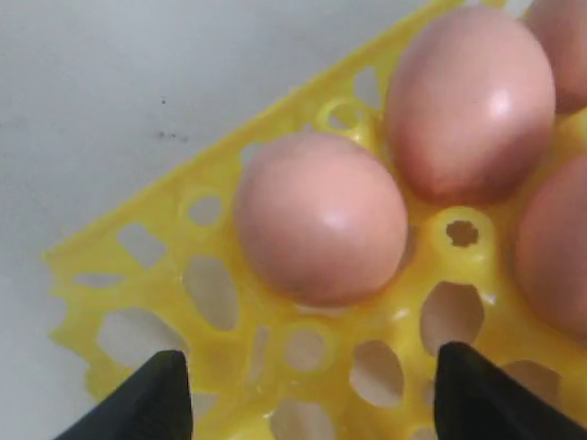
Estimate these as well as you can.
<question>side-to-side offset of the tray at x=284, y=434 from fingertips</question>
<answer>Left 7 mm.</answer>
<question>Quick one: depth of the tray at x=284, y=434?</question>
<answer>159 mm.</answer>
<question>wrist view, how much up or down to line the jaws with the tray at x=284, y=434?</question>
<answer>Down 36 mm.</answer>
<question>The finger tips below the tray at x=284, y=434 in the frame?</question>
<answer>No.</answer>
